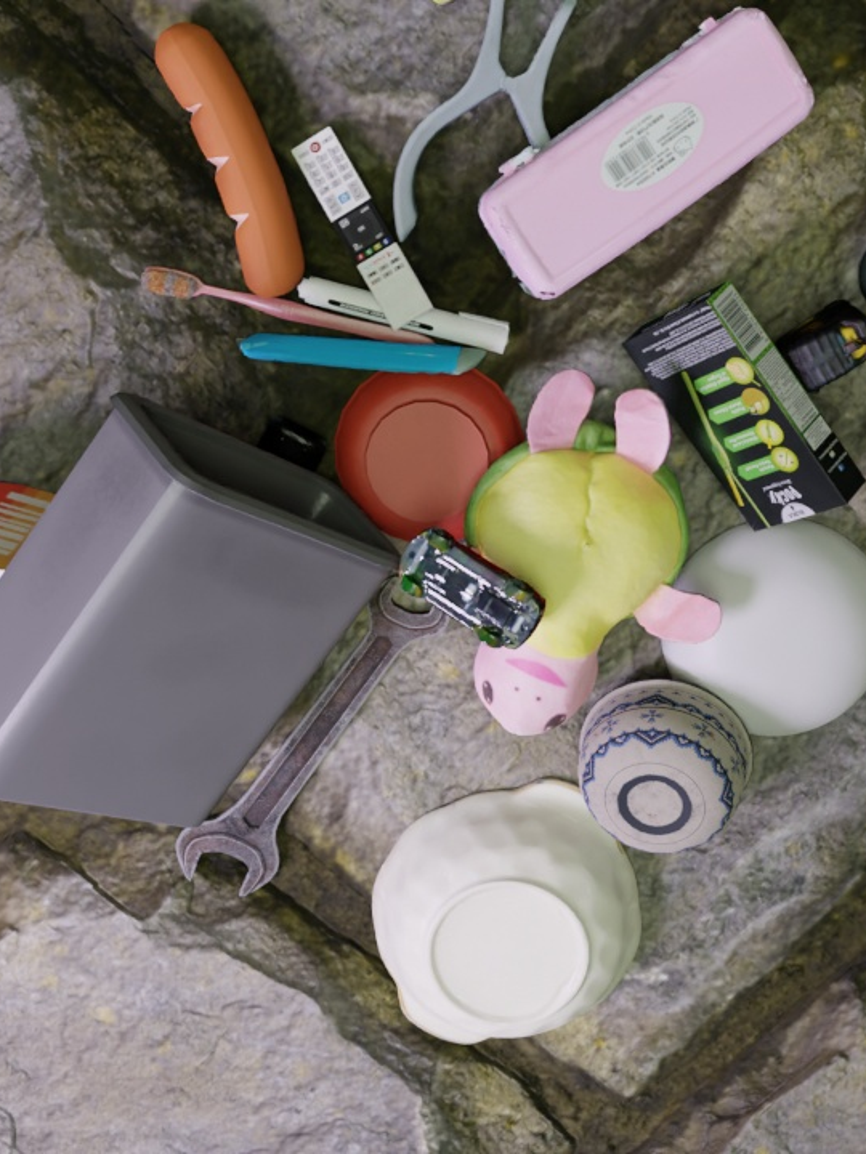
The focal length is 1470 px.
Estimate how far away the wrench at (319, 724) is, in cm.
99.3
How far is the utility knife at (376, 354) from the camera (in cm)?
90.7
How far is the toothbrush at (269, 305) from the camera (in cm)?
91.1
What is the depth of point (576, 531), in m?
0.872
